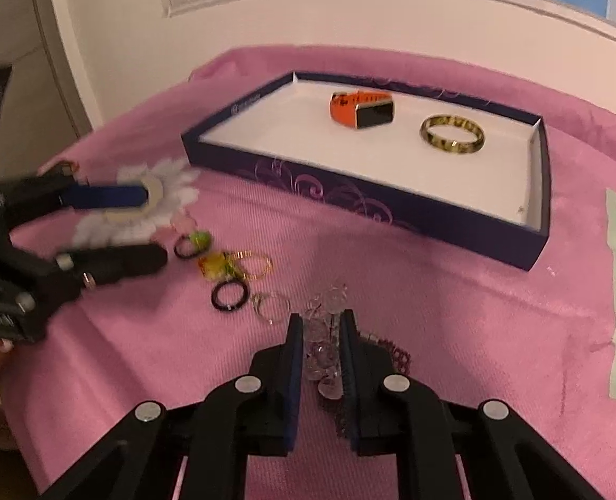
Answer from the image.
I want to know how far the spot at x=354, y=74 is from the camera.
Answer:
40.3cm.
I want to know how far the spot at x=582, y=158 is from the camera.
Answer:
22.3cm.
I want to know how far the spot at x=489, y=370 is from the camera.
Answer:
13.0cm.
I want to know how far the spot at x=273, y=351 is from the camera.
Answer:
9.8cm.
